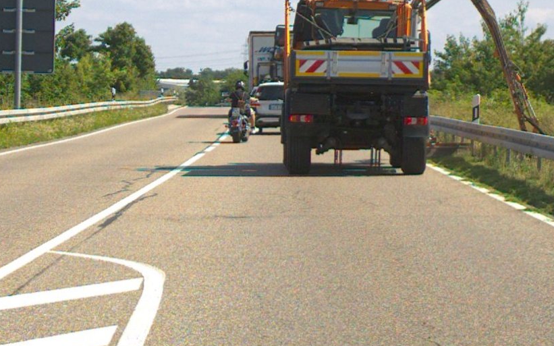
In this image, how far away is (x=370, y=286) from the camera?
16.8m

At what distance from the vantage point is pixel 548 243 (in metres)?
21.3

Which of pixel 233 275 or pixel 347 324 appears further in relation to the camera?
pixel 233 275

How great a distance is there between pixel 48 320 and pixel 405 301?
2.66 meters

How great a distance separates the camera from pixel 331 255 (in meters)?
19.8

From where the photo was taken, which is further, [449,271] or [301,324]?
[449,271]

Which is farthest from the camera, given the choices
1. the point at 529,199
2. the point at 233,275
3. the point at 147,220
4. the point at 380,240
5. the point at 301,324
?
the point at 529,199

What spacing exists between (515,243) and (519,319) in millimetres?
6558

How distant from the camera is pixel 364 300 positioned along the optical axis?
52.0 feet

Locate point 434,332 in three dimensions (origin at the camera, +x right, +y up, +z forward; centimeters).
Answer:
(93, -94, 1385)

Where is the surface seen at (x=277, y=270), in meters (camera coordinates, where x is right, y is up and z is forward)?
(0.00, -0.76, 18.04)

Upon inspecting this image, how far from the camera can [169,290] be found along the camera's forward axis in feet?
53.7

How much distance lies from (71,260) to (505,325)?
5.73 m

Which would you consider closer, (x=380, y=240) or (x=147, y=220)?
(x=380, y=240)

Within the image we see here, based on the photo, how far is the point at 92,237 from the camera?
21689 millimetres

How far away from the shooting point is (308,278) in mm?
17469

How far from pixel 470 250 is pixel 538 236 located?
1719mm

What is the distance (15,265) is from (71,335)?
508cm

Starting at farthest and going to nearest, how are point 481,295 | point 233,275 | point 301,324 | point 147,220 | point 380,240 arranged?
1. point 147,220
2. point 380,240
3. point 233,275
4. point 481,295
5. point 301,324

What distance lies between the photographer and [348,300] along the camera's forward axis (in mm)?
15874

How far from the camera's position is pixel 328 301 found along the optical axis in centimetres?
1567

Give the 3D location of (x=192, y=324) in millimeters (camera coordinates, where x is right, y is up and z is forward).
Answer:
(-515, -917, 14158)

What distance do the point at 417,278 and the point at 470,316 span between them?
2.85 m
